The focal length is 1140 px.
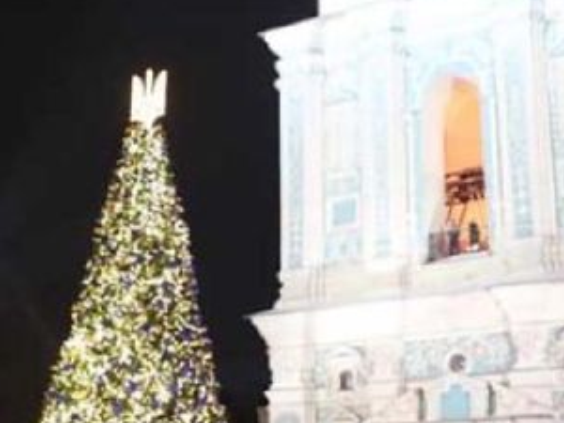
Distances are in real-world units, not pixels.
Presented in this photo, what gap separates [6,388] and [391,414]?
1785 centimetres

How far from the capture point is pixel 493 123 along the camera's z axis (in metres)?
29.9

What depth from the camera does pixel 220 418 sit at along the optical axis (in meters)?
24.8

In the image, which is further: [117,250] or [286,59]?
[286,59]

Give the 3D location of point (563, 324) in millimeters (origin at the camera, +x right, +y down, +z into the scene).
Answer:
(6638, 2666, 27010)

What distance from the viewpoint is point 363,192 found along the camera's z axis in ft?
103

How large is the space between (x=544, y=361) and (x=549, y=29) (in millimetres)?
8742

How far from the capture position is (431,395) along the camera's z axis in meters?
28.5

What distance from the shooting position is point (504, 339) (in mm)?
27812

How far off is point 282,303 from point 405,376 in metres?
4.31

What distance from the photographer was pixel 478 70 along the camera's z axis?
3062 cm

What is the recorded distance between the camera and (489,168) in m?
29.7

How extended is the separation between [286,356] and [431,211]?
555cm

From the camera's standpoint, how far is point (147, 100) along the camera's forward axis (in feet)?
89.9

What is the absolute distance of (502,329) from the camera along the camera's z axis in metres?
27.9

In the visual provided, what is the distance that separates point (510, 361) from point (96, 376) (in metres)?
10.0

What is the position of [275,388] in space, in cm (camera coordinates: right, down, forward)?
(-18, 478, 3085)

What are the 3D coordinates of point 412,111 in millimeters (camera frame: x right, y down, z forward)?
(3580, -2728, 31372)

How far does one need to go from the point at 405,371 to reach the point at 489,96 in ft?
24.7

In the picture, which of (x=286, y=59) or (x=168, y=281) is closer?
(x=168, y=281)

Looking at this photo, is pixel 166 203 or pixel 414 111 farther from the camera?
pixel 414 111
